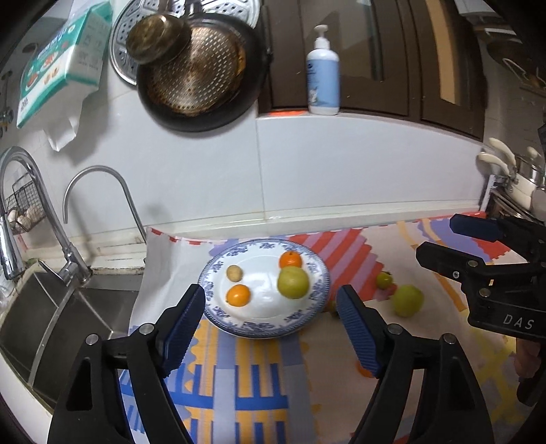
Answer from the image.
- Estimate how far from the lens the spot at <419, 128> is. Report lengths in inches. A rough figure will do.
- 13 in
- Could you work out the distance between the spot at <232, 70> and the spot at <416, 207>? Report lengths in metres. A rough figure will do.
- 0.50 m
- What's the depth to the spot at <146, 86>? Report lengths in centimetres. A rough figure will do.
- 23 cm
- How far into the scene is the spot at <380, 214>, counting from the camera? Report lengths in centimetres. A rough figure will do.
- 43 cm
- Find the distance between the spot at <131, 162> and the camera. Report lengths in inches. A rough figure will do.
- 13 in
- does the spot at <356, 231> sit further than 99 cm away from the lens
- no
